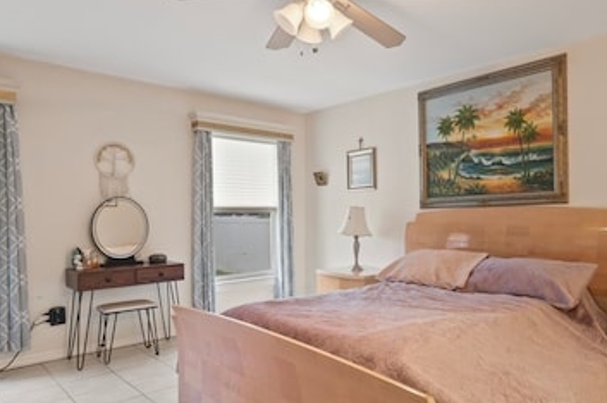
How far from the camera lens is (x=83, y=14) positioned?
122 inches

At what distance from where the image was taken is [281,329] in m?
2.16

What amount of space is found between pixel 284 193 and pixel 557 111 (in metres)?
3.18

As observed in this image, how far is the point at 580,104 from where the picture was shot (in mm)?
2799

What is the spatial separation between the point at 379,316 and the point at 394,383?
0.92 meters

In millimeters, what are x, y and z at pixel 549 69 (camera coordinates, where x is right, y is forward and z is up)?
(1882, 2981, 1007)

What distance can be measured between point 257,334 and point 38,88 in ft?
10.5

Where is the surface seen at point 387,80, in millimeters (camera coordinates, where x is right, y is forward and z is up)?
(832, 4005, 1139)

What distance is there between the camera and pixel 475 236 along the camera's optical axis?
3.33 metres

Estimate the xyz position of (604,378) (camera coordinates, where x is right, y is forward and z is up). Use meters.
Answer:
(1.47, 1.79, -0.86)

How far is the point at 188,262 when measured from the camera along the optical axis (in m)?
4.71

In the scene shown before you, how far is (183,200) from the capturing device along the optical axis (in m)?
4.71

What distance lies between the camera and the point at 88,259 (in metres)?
4.16

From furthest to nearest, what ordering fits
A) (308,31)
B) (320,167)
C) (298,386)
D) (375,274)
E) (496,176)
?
(320,167), (375,274), (496,176), (308,31), (298,386)

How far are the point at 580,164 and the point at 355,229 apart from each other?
7.06ft

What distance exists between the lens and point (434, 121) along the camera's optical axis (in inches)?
152

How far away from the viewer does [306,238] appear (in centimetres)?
548

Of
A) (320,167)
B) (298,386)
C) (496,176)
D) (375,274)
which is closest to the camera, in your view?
(298,386)

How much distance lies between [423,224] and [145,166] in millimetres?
2741

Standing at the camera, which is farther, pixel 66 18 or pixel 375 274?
pixel 375 274

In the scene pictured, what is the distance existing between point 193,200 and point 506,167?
309 cm

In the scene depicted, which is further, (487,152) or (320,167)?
(320,167)

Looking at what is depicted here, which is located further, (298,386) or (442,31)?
(442,31)
